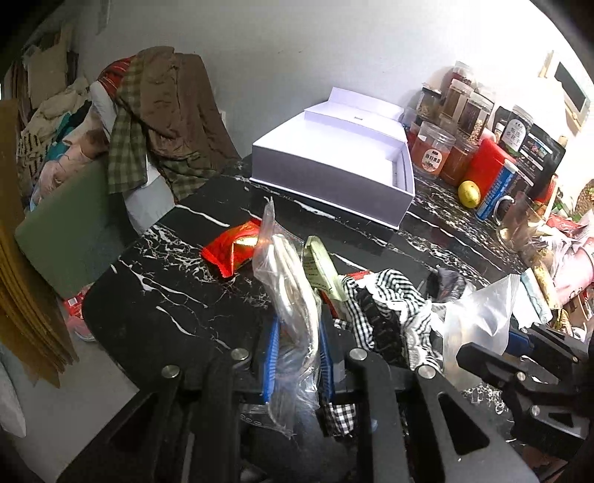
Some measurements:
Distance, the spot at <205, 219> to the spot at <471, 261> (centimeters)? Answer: about 38.8 centimeters
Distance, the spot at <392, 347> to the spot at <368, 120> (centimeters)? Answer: about 48.6 centimeters
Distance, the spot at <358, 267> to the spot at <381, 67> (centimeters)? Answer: about 61.9 centimeters
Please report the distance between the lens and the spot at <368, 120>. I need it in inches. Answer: about 17.3 inches
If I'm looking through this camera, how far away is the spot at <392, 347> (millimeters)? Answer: about 132 millimeters
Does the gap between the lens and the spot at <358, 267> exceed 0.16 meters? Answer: yes
